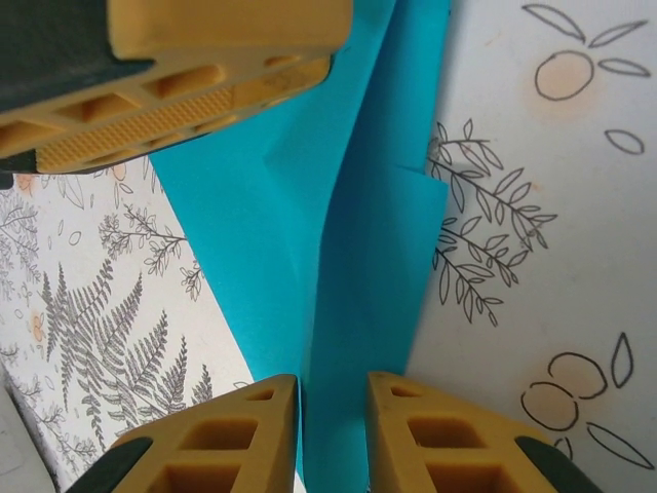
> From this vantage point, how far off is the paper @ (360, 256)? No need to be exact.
9cm
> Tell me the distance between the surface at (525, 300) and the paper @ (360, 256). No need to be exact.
3cm
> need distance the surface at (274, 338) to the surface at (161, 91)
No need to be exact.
7cm
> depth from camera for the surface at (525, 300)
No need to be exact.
8cm
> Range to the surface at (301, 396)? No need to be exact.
10cm
